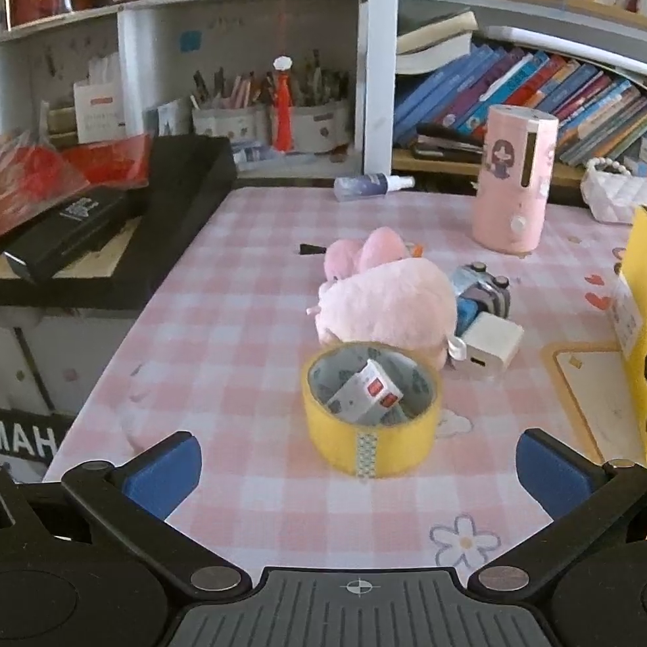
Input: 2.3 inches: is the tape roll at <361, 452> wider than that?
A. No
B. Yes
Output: B. Yes
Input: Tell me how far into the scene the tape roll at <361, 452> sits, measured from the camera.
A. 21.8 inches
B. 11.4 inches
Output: B. 11.4 inches
